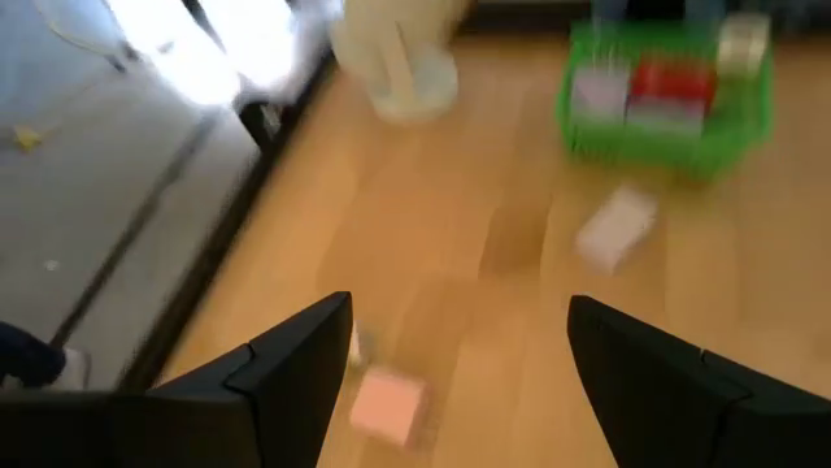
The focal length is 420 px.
What's the distance from the claw tips to the pink block near x=387, y=407?
Around 0.200 meters
